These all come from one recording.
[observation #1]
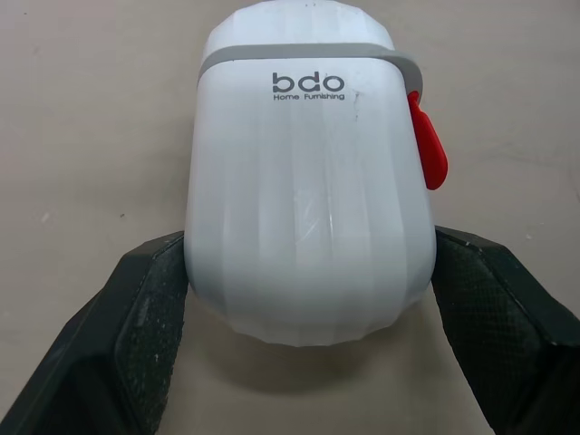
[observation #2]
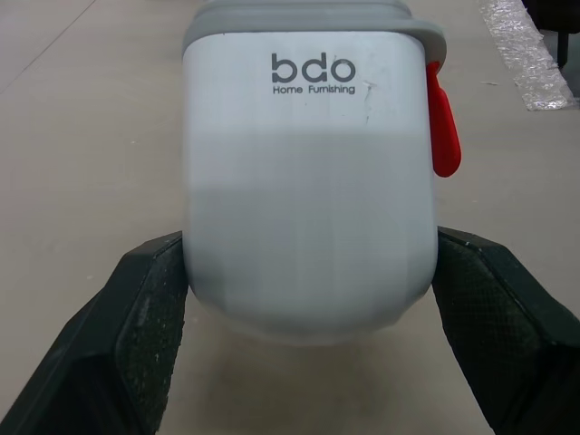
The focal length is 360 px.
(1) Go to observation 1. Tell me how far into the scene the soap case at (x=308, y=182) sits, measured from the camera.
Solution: 80 mm
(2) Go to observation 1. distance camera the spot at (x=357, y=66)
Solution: 98 mm
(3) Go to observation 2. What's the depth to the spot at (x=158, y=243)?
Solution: 87 mm
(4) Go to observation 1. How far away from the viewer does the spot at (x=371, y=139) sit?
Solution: 88 mm
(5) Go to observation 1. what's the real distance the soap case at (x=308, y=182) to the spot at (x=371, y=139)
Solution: 22 mm
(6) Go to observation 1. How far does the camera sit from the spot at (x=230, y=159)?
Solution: 86 mm
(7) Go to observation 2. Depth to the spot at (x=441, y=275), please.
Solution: 91 mm
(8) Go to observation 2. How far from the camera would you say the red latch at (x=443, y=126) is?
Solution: 99 mm
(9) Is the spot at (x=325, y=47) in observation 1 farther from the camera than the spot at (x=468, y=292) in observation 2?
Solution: yes
